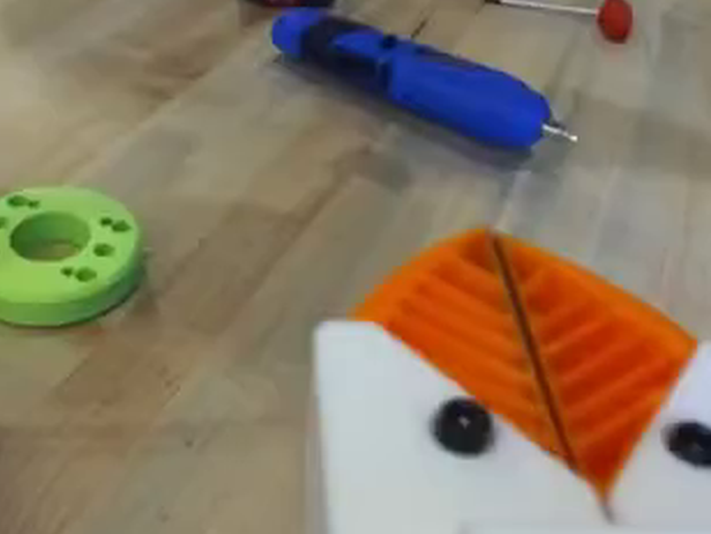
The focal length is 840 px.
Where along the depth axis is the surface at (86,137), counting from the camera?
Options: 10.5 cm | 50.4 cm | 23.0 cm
50.4 cm
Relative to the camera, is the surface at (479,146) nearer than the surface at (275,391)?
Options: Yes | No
No
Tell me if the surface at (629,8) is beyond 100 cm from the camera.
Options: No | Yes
No
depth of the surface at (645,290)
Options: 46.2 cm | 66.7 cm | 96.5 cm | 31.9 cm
46.2 cm
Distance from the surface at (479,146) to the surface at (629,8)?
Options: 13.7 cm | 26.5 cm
26.5 cm
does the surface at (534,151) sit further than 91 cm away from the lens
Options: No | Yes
No
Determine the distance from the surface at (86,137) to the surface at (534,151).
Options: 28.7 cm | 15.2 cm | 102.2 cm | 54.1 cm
28.7 cm
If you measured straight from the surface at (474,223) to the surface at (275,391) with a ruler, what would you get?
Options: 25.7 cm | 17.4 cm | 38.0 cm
17.4 cm
